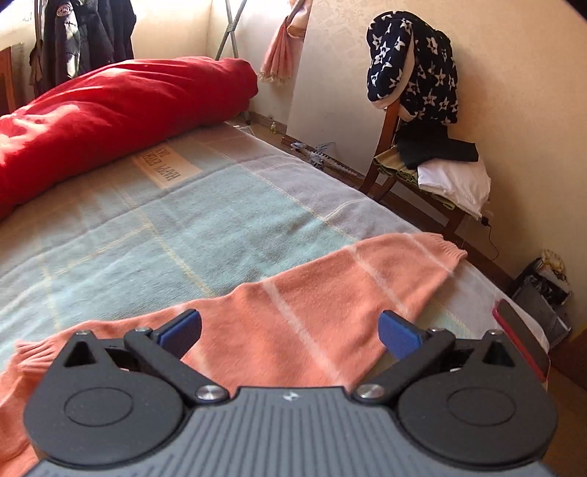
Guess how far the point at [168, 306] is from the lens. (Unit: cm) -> About 24.1cm.
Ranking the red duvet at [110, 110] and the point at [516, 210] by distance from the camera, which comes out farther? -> The point at [516, 210].
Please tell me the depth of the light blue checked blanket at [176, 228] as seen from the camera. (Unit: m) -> About 0.319m.
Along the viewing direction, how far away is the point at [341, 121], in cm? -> About 134.7cm.
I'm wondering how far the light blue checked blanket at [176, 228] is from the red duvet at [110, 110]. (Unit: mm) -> About 287mm.
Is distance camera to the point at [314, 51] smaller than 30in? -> No.
